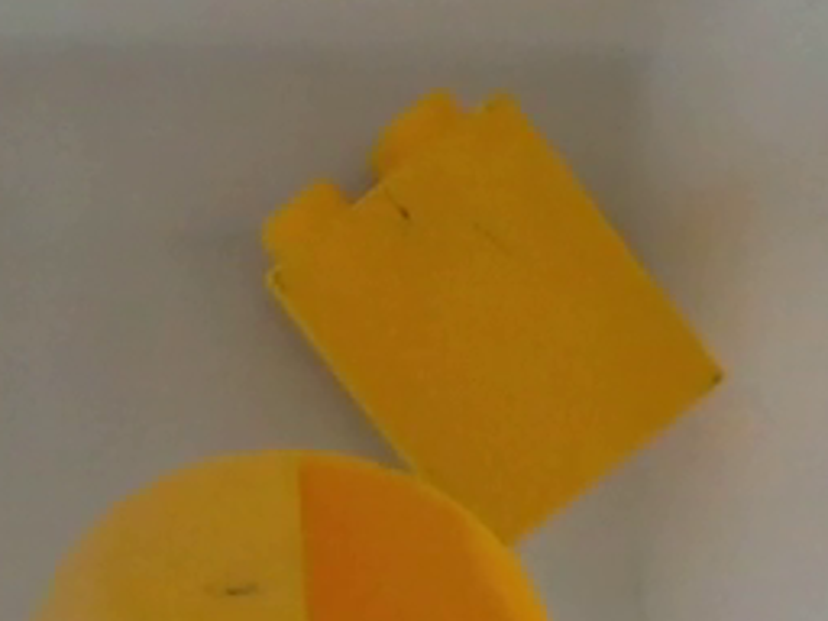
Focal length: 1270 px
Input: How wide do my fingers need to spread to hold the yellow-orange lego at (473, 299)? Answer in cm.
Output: 3.1
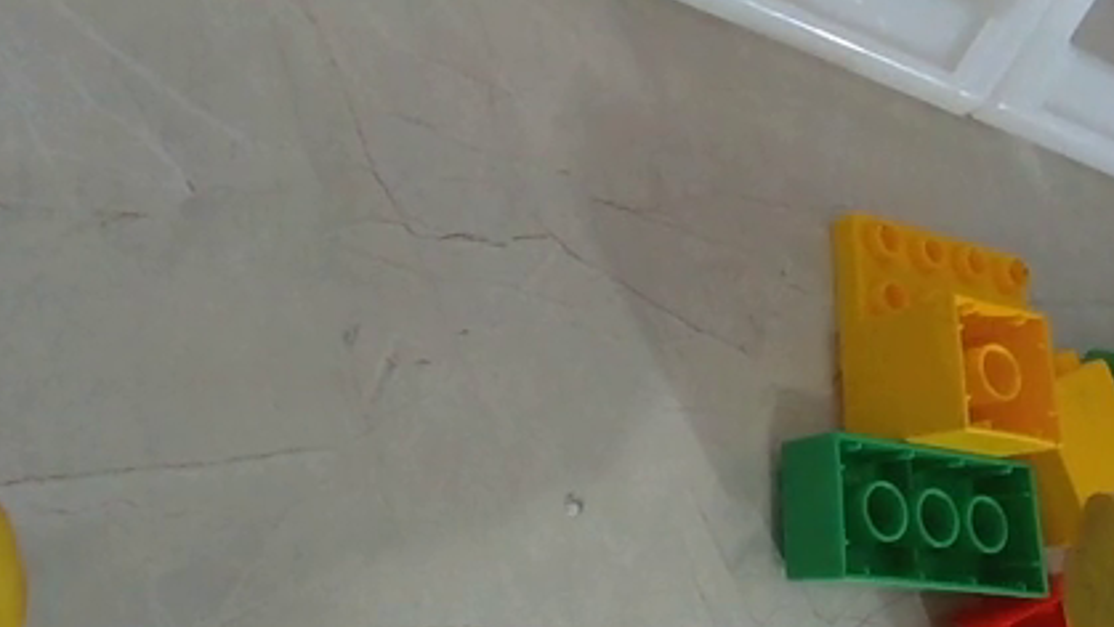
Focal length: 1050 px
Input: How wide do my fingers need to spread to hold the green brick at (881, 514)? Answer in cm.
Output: 3.1
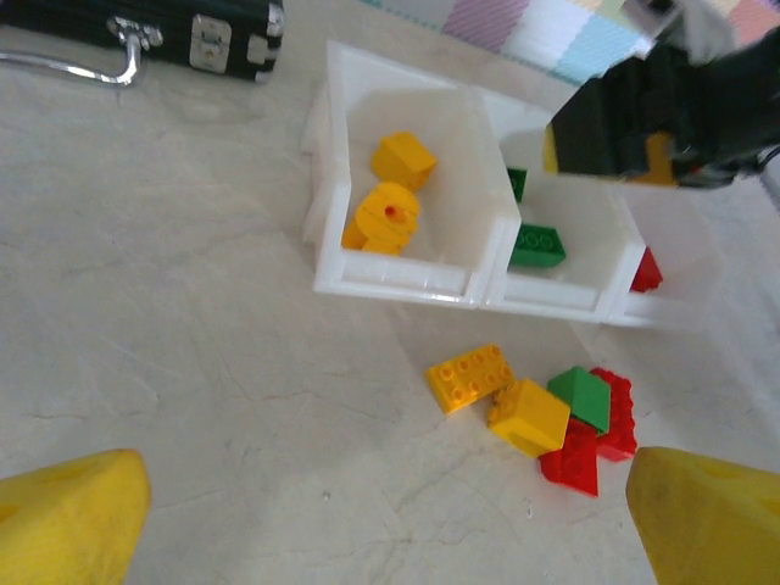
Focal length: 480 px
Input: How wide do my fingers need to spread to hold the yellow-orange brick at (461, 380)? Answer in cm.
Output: 3.1
